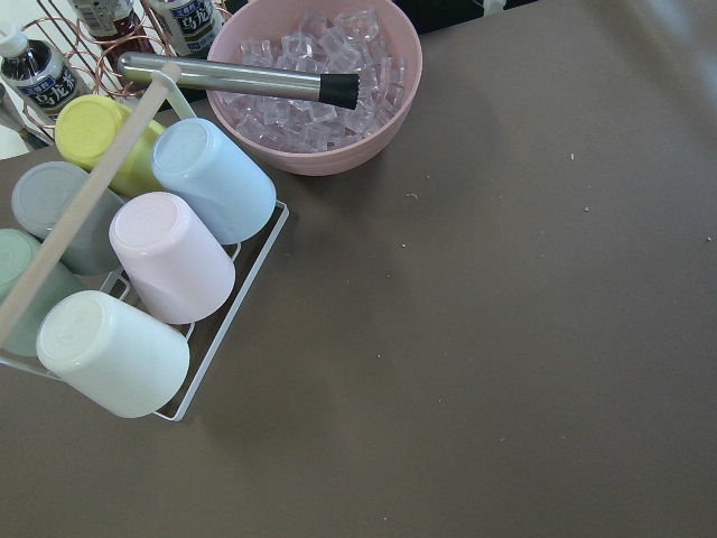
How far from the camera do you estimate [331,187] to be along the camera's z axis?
0.533 meters

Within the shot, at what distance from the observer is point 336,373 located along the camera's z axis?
46.9 centimetres

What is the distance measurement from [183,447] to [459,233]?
32.0 cm

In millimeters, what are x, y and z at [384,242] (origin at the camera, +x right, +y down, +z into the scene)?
(25, -29, 508)

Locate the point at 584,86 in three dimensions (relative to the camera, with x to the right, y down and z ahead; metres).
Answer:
(0.239, -0.196, 0.552)

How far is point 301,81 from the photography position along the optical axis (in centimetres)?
45.5

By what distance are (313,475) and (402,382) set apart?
0.109 meters

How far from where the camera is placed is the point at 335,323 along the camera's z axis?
0.485m

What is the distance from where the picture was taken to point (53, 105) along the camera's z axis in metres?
0.544

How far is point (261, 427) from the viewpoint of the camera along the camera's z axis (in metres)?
0.458

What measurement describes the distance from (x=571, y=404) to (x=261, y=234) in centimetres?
32.5

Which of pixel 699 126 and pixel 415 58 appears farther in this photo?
pixel 699 126

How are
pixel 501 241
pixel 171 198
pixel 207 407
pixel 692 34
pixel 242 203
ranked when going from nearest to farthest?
1. pixel 171 198
2. pixel 242 203
3. pixel 207 407
4. pixel 501 241
5. pixel 692 34

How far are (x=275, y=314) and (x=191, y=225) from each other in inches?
6.10

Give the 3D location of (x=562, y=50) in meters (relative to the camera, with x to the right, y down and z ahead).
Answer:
(0.223, -0.242, 0.569)

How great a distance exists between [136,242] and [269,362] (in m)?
0.178

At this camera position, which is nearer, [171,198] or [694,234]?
[171,198]

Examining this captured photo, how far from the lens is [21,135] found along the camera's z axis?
0.643 m

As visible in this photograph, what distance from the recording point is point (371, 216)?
51.9 cm

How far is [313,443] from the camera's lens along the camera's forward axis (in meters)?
0.450

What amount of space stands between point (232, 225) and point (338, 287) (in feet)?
0.421

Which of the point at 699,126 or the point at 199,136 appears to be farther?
the point at 699,126

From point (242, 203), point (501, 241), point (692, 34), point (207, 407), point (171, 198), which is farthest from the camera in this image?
point (692, 34)
